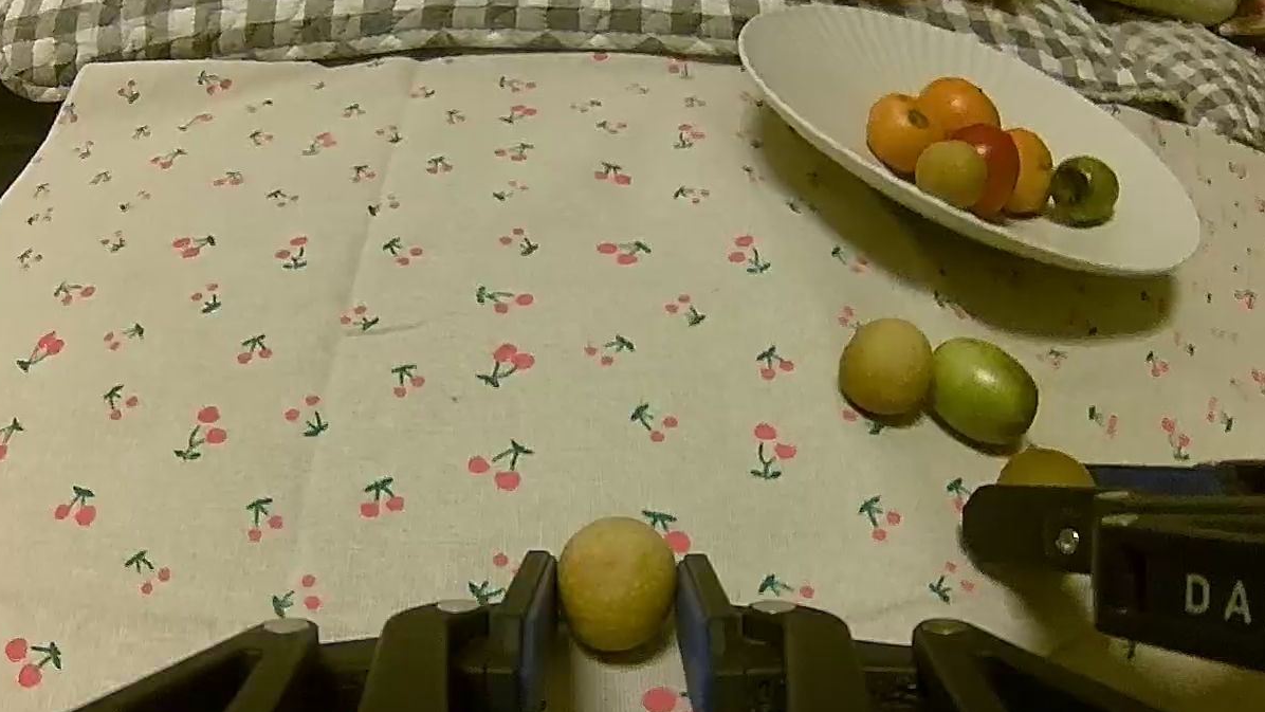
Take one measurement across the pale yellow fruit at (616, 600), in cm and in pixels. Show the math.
Actual size ≈ 2.8 cm
Edge pixels: (616, 516), (616, 658)
Size in the image = 658 − 516 = 142 px
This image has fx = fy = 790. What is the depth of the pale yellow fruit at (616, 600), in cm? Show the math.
Distance from the camera = focal length × actual size / size in the image = 790 × 2.8 / 142 = 15.6 cm
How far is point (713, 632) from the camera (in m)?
0.114
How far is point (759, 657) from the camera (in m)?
0.106
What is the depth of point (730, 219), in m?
0.270
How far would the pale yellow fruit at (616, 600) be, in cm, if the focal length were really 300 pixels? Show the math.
Distance from the camera = focal length × actual size / size in the image = 300 × 2.8 / 142 = 5.9 cm
